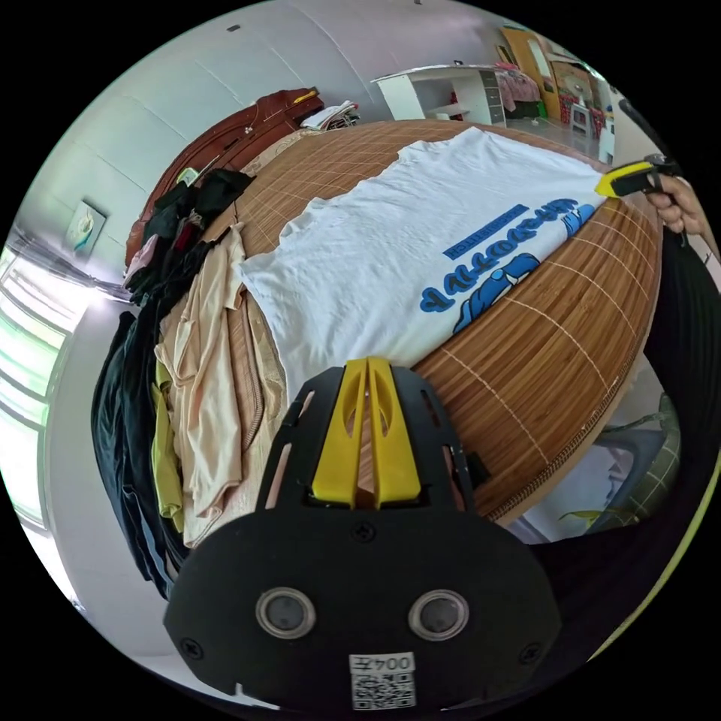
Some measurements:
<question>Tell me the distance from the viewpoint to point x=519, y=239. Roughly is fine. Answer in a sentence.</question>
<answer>It's 15 cm away.</answer>
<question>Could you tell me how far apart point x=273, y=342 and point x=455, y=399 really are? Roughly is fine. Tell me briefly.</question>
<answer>Looks like 24 cm.</answer>
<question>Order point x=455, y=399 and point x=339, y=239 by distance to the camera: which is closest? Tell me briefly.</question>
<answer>Going with point x=455, y=399.</answer>
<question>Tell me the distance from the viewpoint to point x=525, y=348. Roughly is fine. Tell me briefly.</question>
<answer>Somewhere near 12 cm.</answer>
